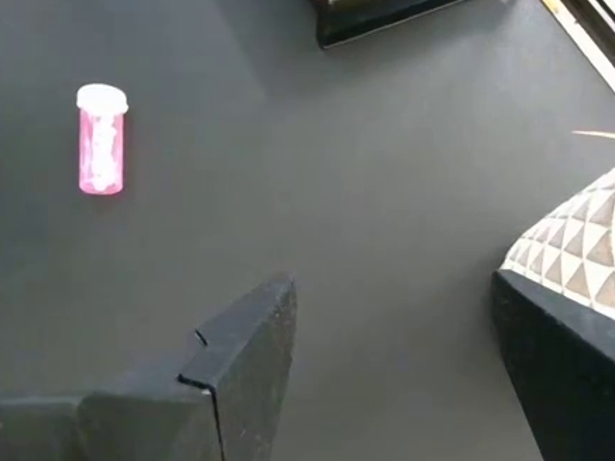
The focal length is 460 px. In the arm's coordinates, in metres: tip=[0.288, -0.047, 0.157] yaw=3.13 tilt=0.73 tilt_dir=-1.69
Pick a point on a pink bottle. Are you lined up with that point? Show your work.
Pink bottle: pixel (102, 138)
Where the gripper would land if it went straight down: (352, 354)
Offset right in the picture ~ -0.152 m
Offset up in the picture ~ 0.119 m
Picture right, in the arm's axes = (cos(yaw), sin(yaw)) = (cos(3.13), sin(3.13)) = (-1.000, 0.012)
Picture up, in the arm's axes = (-sin(yaw), cos(yaw)) = (-0.012, -1.000)
Move = offset right * picture right + offset up * picture up = -0.152 * (-1.000, 0.012) + 0.119 * (-0.012, -1.000) = (0.151, -0.121) m
Goal = tip + move = (0.288, -0.047) + (0.151, -0.121) = (0.439, -0.168) m
Distance to move = sqrt(0.151**2 + (-0.121)**2) = 0.193 m
Lined up (within 0.02 m)? 0.193 >= 0.02, so no
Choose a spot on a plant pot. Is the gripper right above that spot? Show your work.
Plant pot: pixel (590, 248)
Where the gripper would land if it went straight down: (352, 354)
Offset right in the picture ~ 0.089 m
Offset up in the picture ~ 0.033 m
Picture right, in the arm's axes = (cos(yaw), sin(yaw)) = (cos(3.13), sin(3.13)) = (-1.000, 0.012)
Picture up, in the arm's axes = (-sin(yaw), cos(yaw)) = (-0.012, -1.000)
Move = offset right * picture right + offset up * picture up = 0.089 * (-1.000, 0.012) + 0.033 * (-0.012, -1.000) = (-0.089, -0.032) m
Goal = tip + move = (0.288, -0.047) + (-0.089, -0.032) = (0.199, -0.079) m
Distance to move = sqrt((-0.089)**2 + (-0.032)**2) = 0.095 m
Lined up (within 0.02 m)? 0.095 >= 0.02, so no
